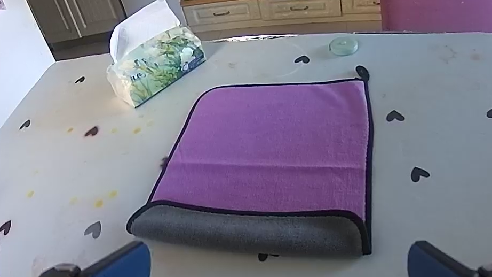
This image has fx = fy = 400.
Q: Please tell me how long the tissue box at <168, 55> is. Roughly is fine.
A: 183 mm.
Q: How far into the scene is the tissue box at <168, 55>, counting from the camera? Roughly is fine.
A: 687 mm.
